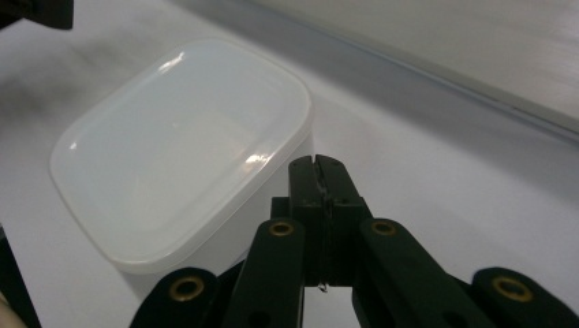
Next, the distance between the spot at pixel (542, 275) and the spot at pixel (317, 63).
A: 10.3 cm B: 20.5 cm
B
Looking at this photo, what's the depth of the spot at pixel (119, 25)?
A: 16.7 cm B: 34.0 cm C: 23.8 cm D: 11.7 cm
B
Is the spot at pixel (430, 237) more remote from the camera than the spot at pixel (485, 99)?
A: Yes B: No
B
